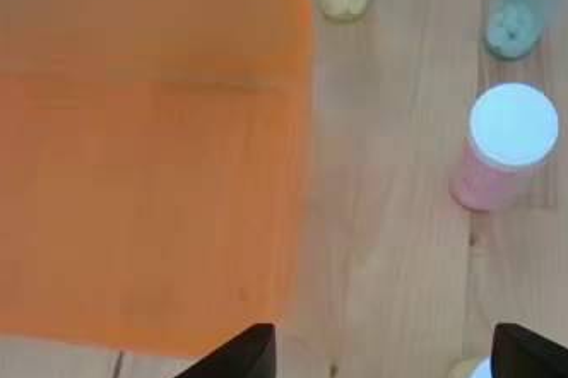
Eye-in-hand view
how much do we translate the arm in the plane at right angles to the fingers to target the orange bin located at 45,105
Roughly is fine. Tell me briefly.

140 mm to the left and 36 mm up.

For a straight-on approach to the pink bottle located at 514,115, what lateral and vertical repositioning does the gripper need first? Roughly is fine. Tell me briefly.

About 46 mm to the right and 39 mm up.

